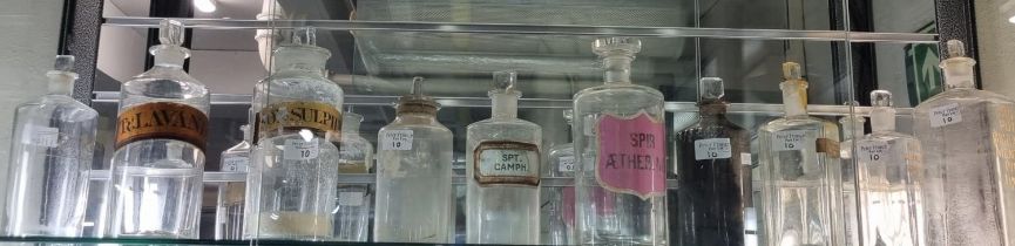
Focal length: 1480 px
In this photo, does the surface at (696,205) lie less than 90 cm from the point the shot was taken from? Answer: no
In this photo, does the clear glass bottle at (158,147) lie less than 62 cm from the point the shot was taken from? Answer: no
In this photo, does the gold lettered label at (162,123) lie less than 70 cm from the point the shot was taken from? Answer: no
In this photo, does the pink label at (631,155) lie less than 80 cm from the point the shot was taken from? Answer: no
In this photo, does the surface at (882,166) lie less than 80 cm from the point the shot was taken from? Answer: no
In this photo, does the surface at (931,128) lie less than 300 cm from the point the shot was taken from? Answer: yes
